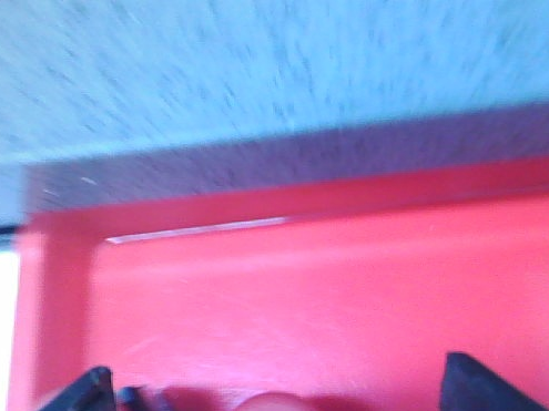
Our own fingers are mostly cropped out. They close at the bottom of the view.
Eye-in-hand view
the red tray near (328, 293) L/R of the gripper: right
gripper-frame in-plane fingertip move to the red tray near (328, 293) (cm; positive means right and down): [2.2, 3.5]
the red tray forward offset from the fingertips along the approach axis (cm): 13.3
